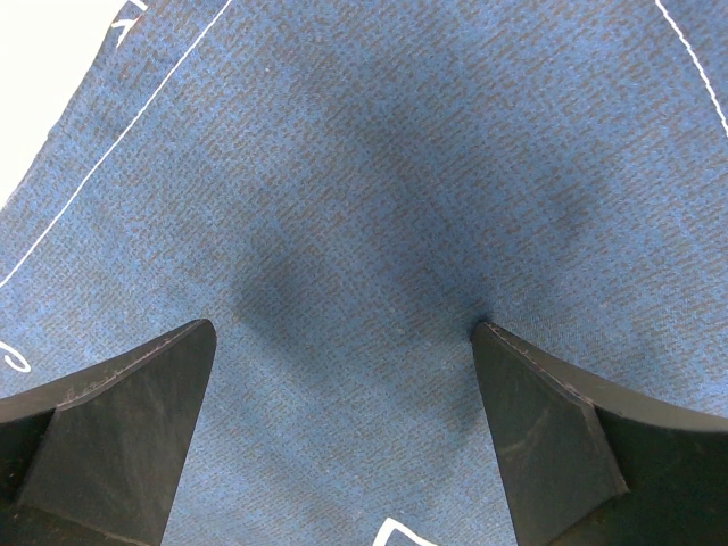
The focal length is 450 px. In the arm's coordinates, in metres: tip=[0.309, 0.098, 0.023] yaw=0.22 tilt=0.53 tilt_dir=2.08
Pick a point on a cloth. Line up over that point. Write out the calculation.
Cloth: at (342, 181)
Going straight down, the gripper lands at: (346, 322)
Offset right in the image ~ -0.001 m
Offset up in the image ~ 0.048 m
Image right, in the arm's axes = (cos(yaw), sin(yaw)) = (cos(0.22), sin(0.22)) = (0.976, 0.218)
Image up, in the arm's axes = (-sin(yaw), cos(yaw)) = (-0.218, 0.976)
Move = offset right * image right + offset up * image up = -0.001 * (0.976, 0.218) + 0.048 * (-0.218, 0.976) = (-0.011, 0.047) m
New position = tip + move = (0.309, 0.098) + (-0.011, 0.047) = (0.298, 0.145) m
Length of the move = sqrt((-0.011)**2 + 0.047**2) = 0.048 m
Lined up before moving (within 0.02 m)? 0.048 >= 0.02, so no
